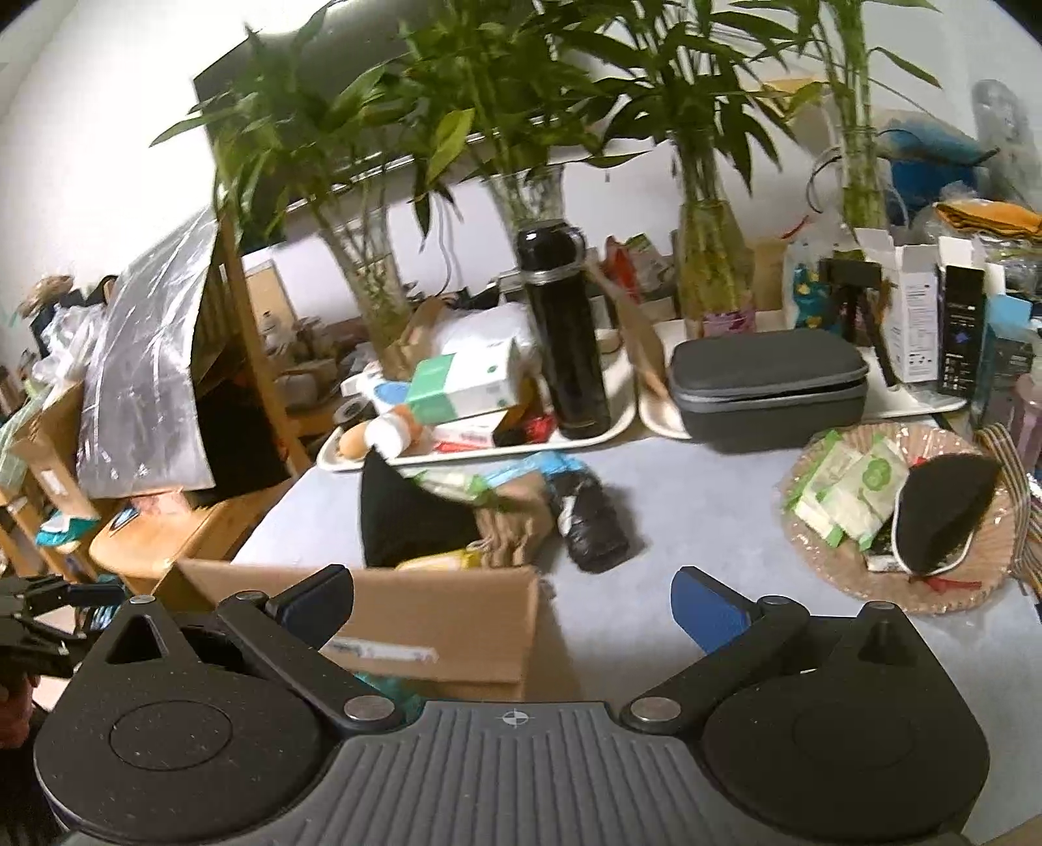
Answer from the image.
From the camera's viewpoint, the closer of the cardboard box located at x=457, y=636 and the grey zip case is the cardboard box.
To fit around the black flask, the fingers should spread 5.7 cm.
The distance from the camera to the black flask is 42.8 cm.
